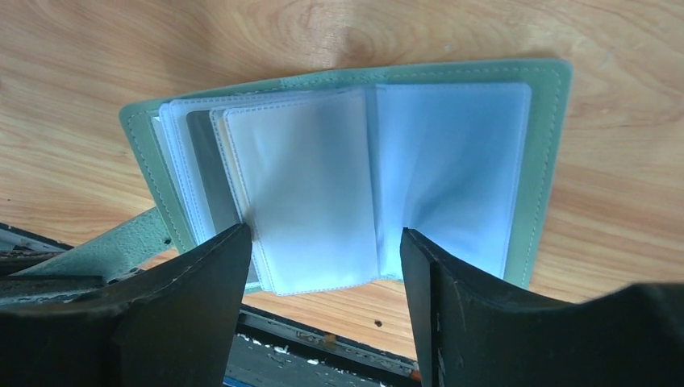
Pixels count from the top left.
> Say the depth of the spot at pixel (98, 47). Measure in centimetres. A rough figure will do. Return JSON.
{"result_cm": 16}
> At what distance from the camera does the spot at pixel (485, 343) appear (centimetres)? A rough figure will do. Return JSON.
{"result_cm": 6}
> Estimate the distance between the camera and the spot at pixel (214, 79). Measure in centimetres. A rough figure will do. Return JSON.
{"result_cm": 15}
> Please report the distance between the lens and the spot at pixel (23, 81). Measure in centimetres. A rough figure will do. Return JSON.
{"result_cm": 18}
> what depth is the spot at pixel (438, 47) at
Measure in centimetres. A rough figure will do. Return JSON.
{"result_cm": 12}
